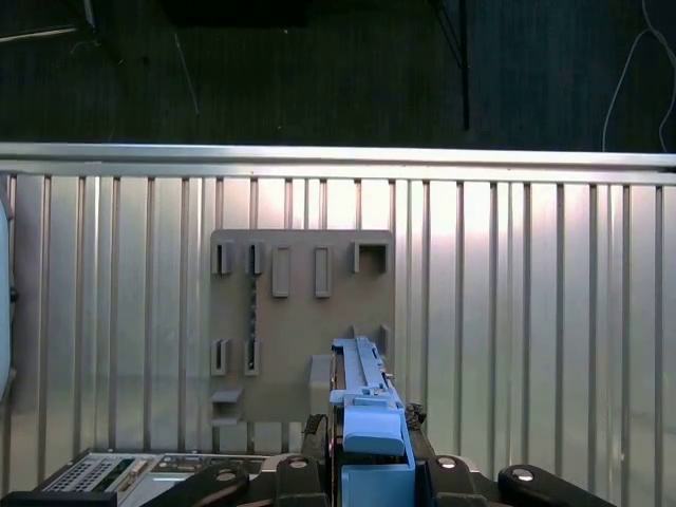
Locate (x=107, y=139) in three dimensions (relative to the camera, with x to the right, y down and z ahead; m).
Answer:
(-0.724, -0.372, 1.297)

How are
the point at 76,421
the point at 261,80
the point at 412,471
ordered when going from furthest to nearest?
the point at 261,80 > the point at 76,421 > the point at 412,471

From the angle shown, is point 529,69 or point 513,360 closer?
point 513,360

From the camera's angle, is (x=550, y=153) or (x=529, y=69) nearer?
(x=550, y=153)

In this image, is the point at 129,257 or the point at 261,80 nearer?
the point at 129,257

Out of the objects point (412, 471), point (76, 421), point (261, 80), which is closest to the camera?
point (412, 471)

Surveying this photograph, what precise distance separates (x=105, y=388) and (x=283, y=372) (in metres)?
0.21

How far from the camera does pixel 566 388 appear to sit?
1.584 ft

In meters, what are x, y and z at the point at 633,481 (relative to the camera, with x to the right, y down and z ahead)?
(0.345, 0.260, 0.484)

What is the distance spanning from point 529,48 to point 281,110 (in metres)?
0.82

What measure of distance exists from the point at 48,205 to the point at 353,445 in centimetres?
50.7

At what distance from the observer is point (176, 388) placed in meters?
0.47

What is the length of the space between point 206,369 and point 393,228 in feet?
0.88

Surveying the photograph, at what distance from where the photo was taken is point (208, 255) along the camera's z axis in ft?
1.56

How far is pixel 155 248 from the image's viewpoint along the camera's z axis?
0.48m

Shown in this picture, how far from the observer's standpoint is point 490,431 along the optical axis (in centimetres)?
48.1

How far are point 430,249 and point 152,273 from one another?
0.32 metres

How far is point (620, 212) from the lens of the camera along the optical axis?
19.23 inches

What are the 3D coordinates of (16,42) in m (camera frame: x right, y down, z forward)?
(-0.881, -0.591, 1.133)

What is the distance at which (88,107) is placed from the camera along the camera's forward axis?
4.257ft

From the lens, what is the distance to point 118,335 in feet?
1.55

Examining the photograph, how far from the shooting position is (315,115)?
4.287ft

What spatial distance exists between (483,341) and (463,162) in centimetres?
21.0
